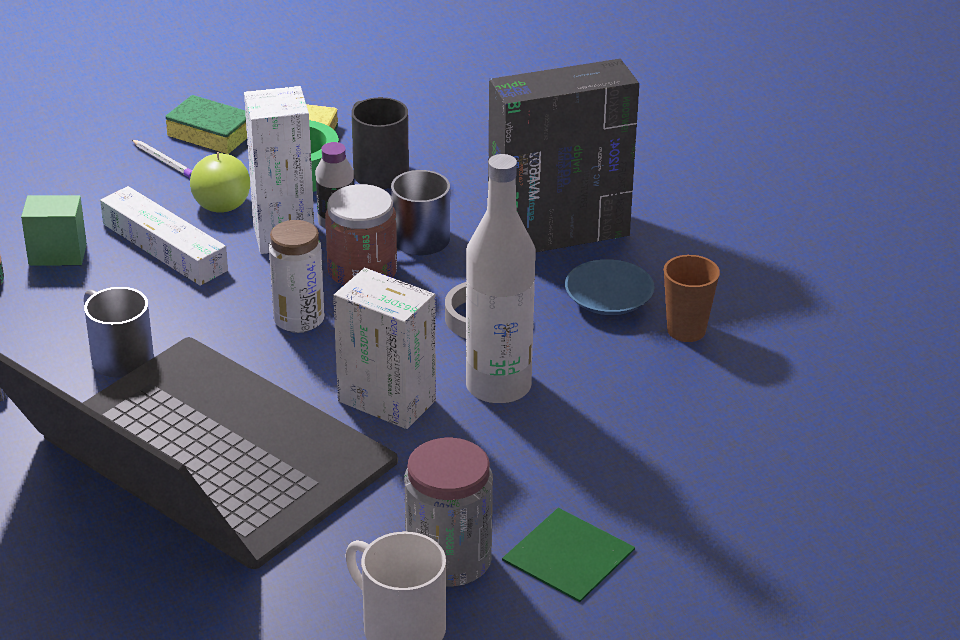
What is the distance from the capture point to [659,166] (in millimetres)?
2721

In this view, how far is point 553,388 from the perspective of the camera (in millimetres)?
2340

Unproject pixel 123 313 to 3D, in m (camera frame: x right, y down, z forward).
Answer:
(-0.417, -0.008, 2.380)

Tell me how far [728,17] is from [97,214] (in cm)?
102.1

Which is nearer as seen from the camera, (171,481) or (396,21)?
(171,481)

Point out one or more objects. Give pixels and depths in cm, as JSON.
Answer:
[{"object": "mug", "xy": [421, 211], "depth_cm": 251.2}]

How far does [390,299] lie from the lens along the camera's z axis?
2220 mm

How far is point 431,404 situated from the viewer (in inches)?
91.05

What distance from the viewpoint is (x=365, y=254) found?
2.45m

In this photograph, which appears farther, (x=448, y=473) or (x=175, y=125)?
(x=175, y=125)

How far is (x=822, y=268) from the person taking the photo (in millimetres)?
2536

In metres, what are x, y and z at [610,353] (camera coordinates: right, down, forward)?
(0.154, 0.039, 2.393)

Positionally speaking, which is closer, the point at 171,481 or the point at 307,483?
the point at 171,481

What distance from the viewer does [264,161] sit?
2470mm

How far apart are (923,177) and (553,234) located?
0.53m

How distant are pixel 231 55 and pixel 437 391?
834 millimetres

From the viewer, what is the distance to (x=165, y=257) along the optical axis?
99.35 inches

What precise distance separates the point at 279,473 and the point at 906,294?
0.82 meters
